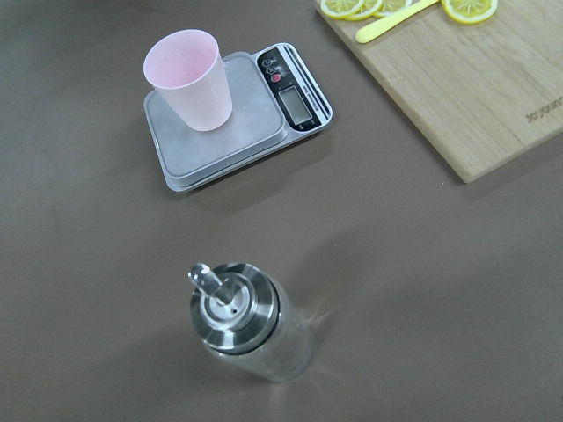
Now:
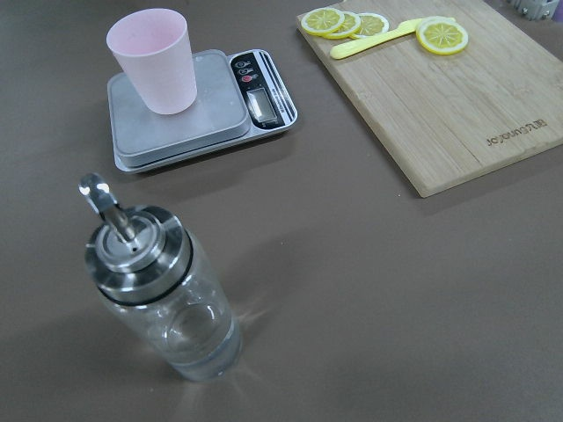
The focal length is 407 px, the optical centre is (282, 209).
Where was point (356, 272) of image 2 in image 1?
[411, 266]
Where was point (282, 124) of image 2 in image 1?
[319, 123]
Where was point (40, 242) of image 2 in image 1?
[114, 266]
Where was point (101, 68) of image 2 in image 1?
[129, 81]
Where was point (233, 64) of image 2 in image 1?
[260, 63]
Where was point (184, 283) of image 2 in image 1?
[277, 325]
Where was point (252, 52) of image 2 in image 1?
[276, 47]
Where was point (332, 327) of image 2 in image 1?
[394, 321]
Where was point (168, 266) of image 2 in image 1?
[266, 319]
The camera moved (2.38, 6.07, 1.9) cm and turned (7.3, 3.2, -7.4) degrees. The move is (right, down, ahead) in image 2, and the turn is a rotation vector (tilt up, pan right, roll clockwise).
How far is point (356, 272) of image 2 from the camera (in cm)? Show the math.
Same point in image 1: (411, 266)
Lens distortion: small
Without the rotation = (411, 266) rotated by (-7.3, -3.2, 7.4) degrees = (378, 334)
Shift in y = 334 - 272 = 62 px
Pixels from centre = 334 - 209 = 125 px
Depth = (focal length * move down - pixels from centre * move ahead) / shift = (407 * 6.07 - 125 * 1.9) / 62 = (2470.49 - 237.5) / 62 = 2232.99 / 62 = 36.0 cm
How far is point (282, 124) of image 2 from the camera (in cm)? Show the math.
Same point in image 1: (319, 123)
Lens distortion: small
Without the rotation = (319, 123) rotated by (-7.3, -3.2, 7.4) degrees = (303, 180)
Shift in y = 180 - 124 = 56 px
Pixels from centre = 180 - 209 = -29 px
Depth = (focal length * move down - pixels from centre * move ahead) / shift = (407 * 6.07 - (-29) * 1.9) / 56 = (2470.49 - (-55.1)) / 56 = 2525.59 / 56 = 45.1 cm
